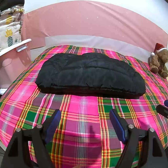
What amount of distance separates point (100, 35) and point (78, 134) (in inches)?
35.38

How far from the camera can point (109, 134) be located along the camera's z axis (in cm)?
19.0

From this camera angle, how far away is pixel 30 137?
0.174 ft

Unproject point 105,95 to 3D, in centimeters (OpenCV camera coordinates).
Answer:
(9.1, 4.9, 32.2)

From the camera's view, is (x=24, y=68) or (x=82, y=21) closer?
(x=24, y=68)

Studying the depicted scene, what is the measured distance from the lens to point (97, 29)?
70.9cm

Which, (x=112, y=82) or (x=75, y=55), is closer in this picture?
(x=112, y=82)

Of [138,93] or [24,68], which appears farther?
[24,68]

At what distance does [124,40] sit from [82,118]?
3.052ft

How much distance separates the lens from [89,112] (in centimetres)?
24.9

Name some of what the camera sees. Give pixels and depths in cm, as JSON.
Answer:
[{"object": "black padded jacket", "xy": [90, 75], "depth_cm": 27.2}]

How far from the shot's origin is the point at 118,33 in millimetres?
696

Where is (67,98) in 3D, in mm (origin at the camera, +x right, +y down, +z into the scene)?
(-60, 53, 284)

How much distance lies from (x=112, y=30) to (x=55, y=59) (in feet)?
2.428

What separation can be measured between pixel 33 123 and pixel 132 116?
34.4 cm

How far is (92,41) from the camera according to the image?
80.0cm

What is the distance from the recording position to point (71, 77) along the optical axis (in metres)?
0.269

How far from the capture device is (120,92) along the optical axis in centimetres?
28.0
